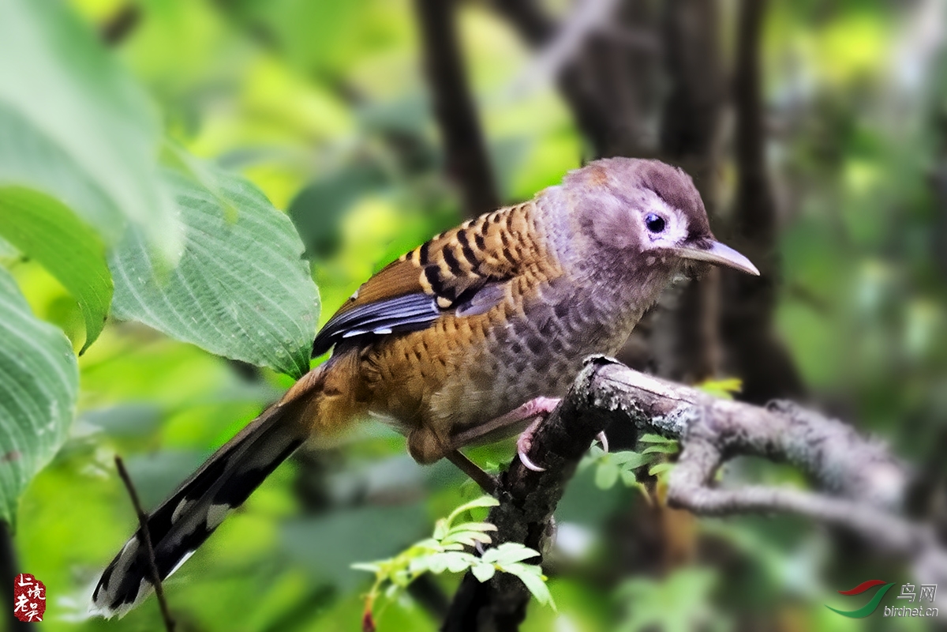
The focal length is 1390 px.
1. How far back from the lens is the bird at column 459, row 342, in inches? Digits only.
17.4
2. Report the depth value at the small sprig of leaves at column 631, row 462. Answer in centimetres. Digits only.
40.0
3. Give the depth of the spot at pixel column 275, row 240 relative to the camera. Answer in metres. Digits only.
0.380
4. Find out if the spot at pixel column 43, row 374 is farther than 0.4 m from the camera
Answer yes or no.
no
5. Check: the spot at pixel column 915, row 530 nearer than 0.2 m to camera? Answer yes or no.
no
